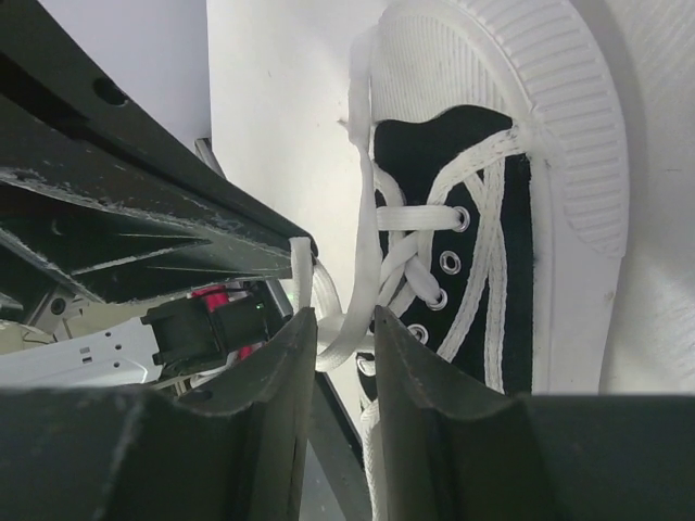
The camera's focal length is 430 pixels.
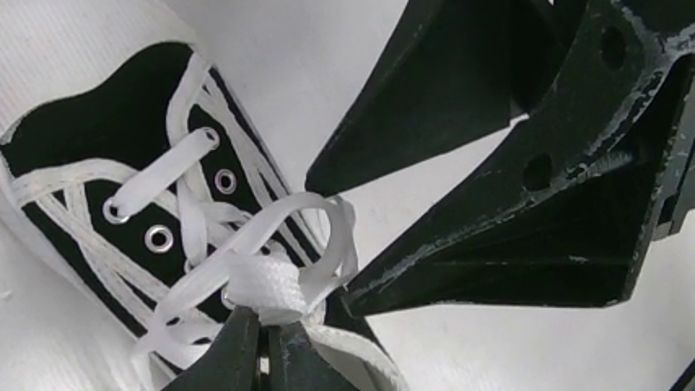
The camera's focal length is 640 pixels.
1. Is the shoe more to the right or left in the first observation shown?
Right.
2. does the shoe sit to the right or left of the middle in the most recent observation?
Left.
